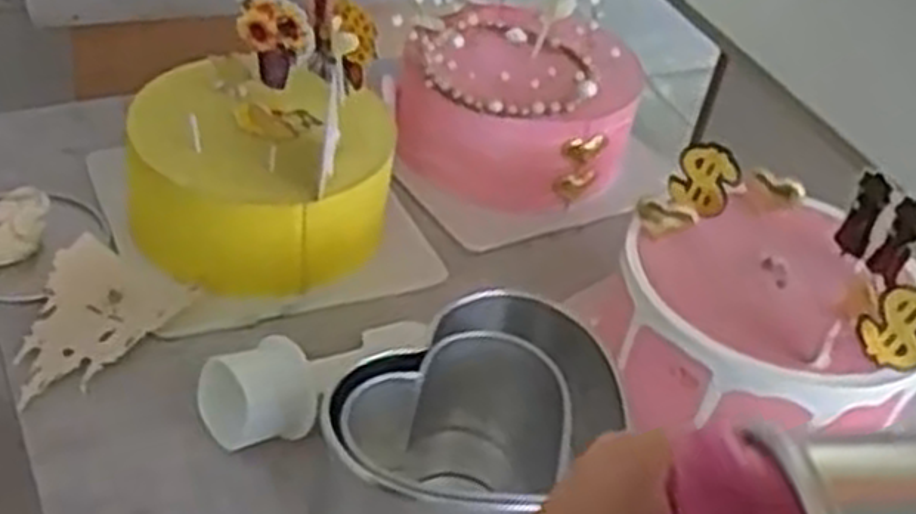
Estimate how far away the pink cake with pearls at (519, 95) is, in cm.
84.7
